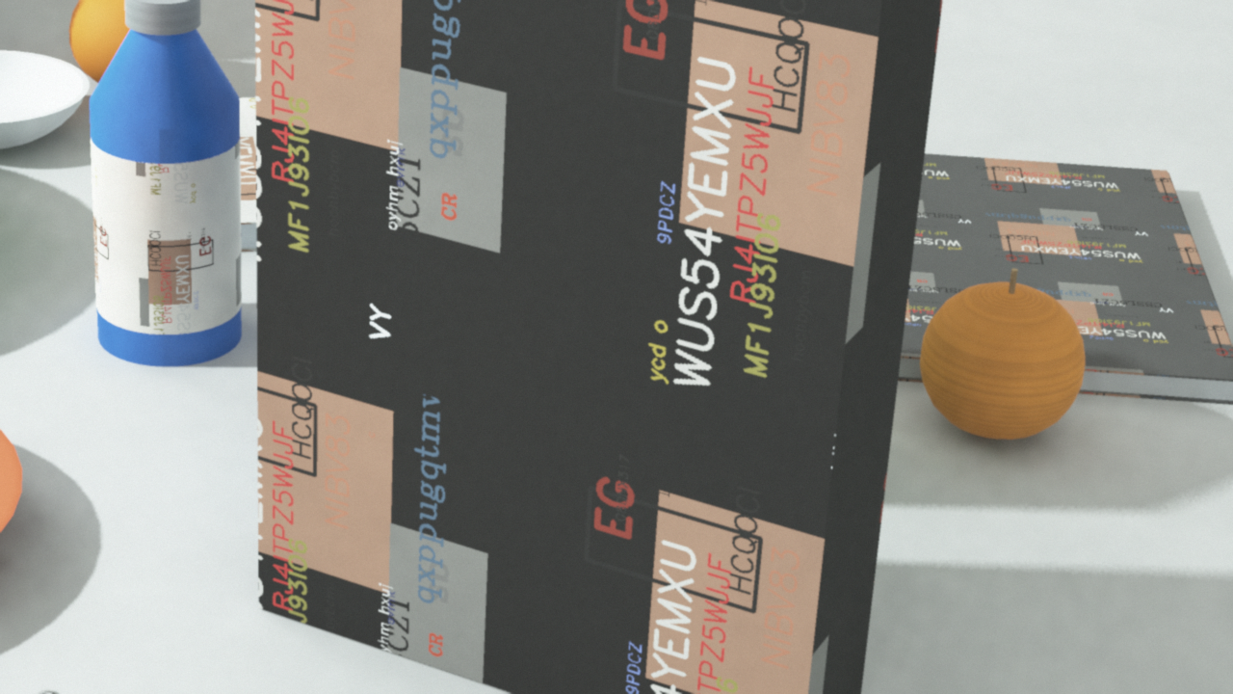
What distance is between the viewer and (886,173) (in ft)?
2.539

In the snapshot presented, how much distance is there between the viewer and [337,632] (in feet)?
3.006

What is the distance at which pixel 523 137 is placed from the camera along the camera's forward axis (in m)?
0.802

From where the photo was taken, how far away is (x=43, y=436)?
103.2 centimetres

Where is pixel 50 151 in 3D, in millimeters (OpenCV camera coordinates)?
(-276, -95, 1285)

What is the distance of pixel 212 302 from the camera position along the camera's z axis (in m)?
1.086

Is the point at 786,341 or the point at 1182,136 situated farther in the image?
the point at 1182,136

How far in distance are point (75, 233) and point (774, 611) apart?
49.6 centimetres

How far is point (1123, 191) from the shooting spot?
1286mm

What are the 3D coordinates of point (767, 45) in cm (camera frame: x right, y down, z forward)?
(4.3, -8.6, 75.2)

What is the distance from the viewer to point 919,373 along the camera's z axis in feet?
3.663

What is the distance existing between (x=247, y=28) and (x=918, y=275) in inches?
18.02

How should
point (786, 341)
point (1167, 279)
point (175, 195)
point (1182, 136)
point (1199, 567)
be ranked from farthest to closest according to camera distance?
1. point (1182, 136)
2. point (1167, 279)
3. point (175, 195)
4. point (1199, 567)
5. point (786, 341)

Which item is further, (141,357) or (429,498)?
(141,357)

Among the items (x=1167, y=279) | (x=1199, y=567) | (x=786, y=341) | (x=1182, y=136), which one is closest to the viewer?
(x=786, y=341)

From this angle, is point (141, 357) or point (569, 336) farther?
point (141, 357)

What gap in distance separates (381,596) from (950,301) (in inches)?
11.45

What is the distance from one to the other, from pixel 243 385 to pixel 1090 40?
641mm

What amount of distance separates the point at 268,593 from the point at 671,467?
17.8 centimetres

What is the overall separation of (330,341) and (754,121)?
0.594 ft

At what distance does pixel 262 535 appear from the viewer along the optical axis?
91.5 cm

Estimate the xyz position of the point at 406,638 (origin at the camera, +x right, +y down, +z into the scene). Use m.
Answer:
(-0.072, 0.100, 0.903)

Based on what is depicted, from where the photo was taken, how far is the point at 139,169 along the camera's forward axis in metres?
1.051
